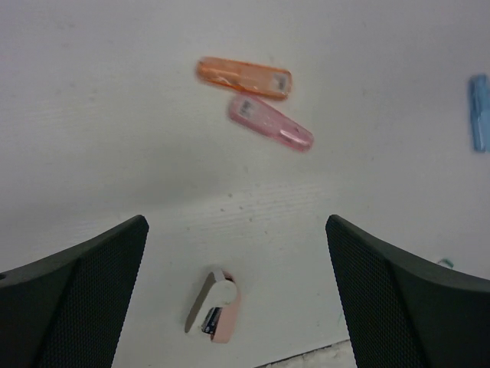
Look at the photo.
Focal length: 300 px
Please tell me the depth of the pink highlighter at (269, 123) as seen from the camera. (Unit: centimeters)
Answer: 26.5 cm.
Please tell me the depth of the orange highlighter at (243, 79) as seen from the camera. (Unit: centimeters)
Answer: 25.4 cm.
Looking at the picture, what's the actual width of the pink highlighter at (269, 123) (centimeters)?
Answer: 2.4 cm.
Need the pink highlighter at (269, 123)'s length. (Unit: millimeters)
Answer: 88 mm.
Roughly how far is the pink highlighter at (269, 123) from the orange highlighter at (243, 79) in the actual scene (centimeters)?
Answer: 4.4 cm.
